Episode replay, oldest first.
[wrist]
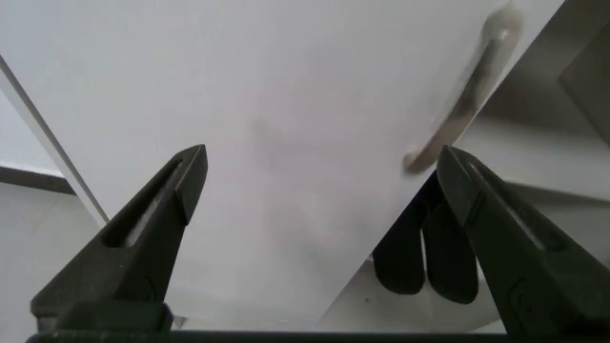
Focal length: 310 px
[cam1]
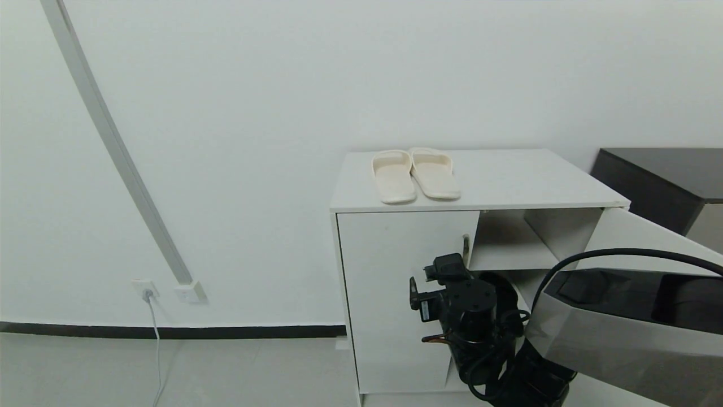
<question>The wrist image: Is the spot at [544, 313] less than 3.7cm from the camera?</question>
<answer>No.</answer>
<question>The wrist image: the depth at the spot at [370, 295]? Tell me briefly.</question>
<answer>Roughly 60.2cm from the viewpoint.</answer>
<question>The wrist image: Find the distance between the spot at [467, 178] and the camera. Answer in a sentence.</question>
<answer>I'd say 10.5cm.</answer>
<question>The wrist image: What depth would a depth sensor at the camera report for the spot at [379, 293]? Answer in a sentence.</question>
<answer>The camera is 60.9cm from the spot at [379, 293].</answer>
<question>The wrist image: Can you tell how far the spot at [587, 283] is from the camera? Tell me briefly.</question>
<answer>6.8cm.</answer>
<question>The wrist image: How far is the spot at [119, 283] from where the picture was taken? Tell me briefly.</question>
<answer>6.7cm, roughly.</answer>
